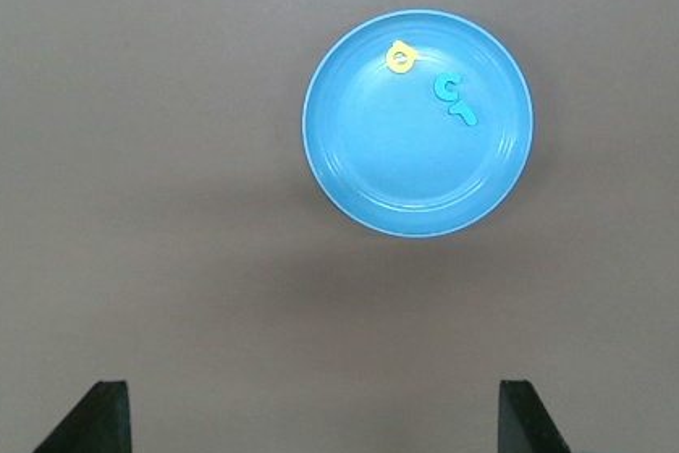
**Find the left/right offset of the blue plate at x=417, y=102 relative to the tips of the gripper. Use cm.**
right 6.4

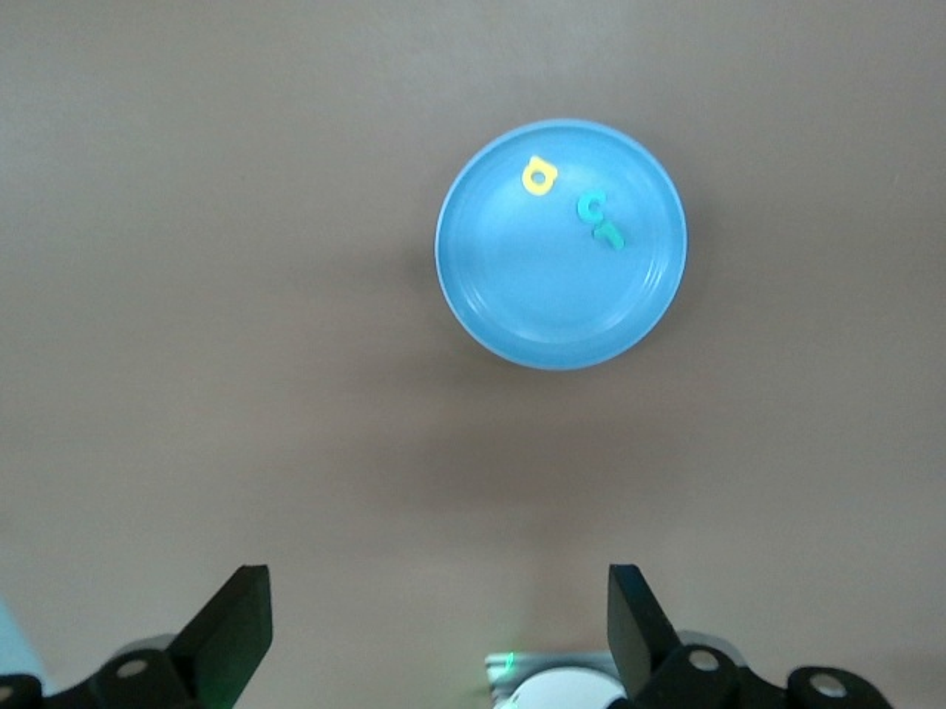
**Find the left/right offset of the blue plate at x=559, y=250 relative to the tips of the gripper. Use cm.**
right 7.7

